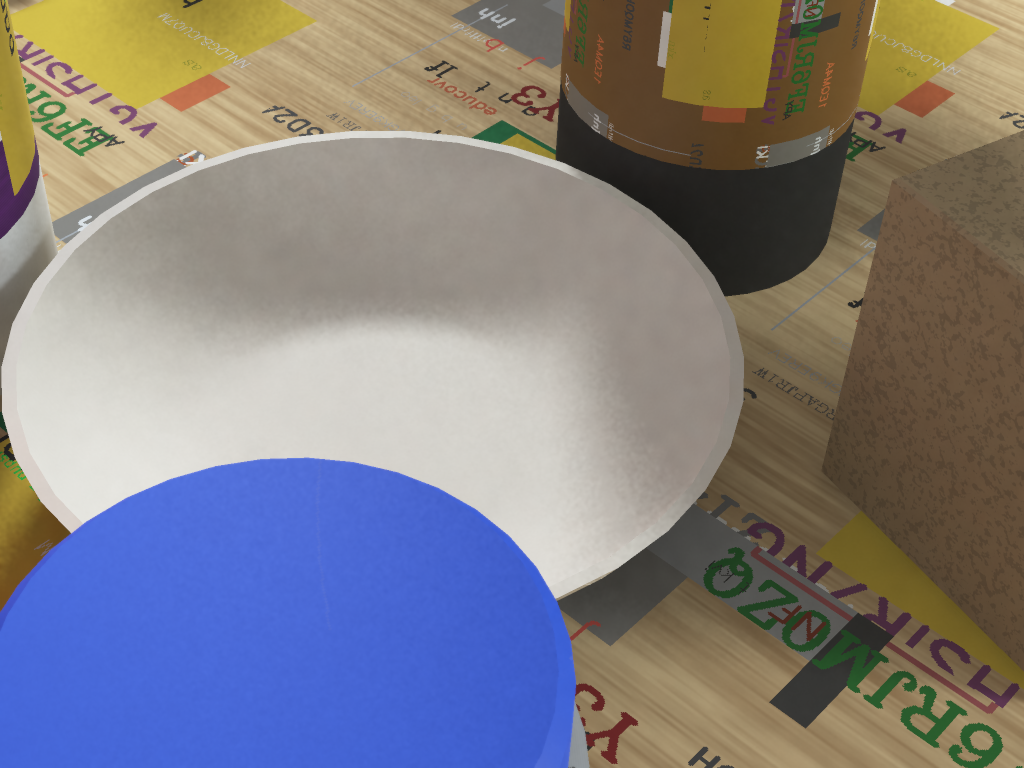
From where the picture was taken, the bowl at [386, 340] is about 0.39 m away.
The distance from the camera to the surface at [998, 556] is 0.32 m.
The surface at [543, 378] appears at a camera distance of 0.38 m.
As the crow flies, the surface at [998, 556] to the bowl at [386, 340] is 0.15 m.
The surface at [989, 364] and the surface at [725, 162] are 0.10 m apart.
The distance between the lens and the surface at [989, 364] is 0.31 m.
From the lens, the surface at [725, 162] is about 0.38 m away.
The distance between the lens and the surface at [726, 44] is 0.36 m.
